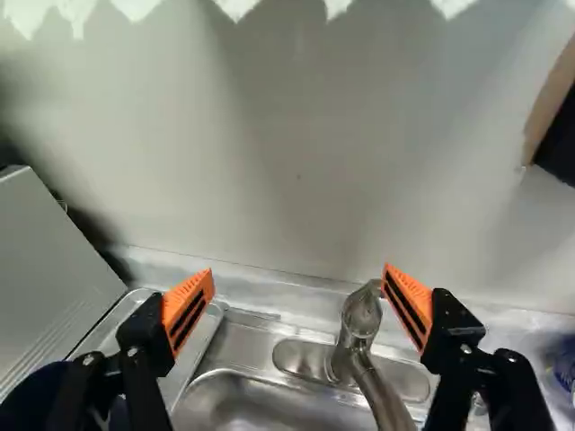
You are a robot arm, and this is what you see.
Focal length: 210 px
Work out how far the spot at (281,324) is from the camera's viewpoint. Roughly is fine. Answer: The depth is 17 in.
Work out how far the spot at (389,183) is from the camera's viewpoint. Roughly is fine. Answer: The depth is 11 in.
Work out how far the spot at (171,38) is from the camera's viewpoint. Roughly is fine. Answer: The depth is 9 in.
Work out how far the spot at (218,267) is from the camera's viewpoint. Roughly is fine. Answer: The depth is 18 in.
Work out how far the spot at (422,85) is from the camera's viewpoint. Roughly is fine. Answer: The depth is 8 in.
Work out how far the spot at (441,356) is from the camera's viewpoint. Roughly is fine. Answer: The depth is 4 in.
Estimate how far from the lens the spot at (446,176) is. Roughly is fine. Answer: Somewhere near 10 in.
